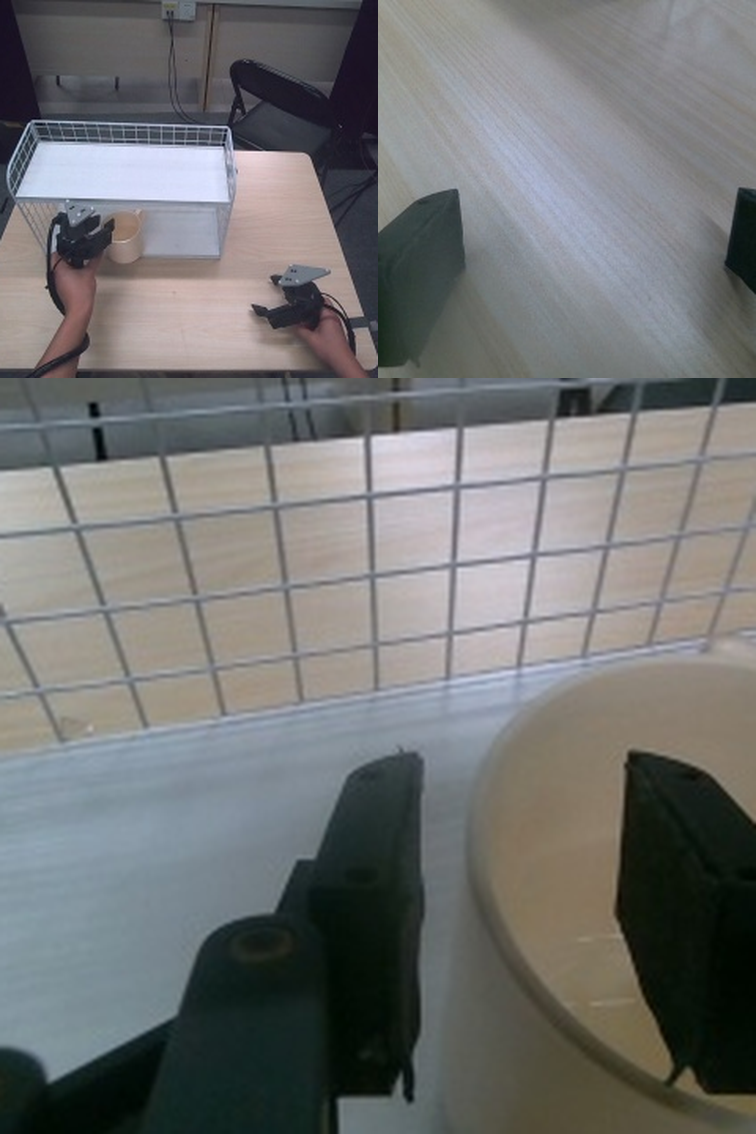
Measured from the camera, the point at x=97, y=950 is 200 mm away.
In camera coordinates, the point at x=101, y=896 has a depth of 211 mm.
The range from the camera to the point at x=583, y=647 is 286 mm.
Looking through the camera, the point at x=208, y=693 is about 280 mm away.
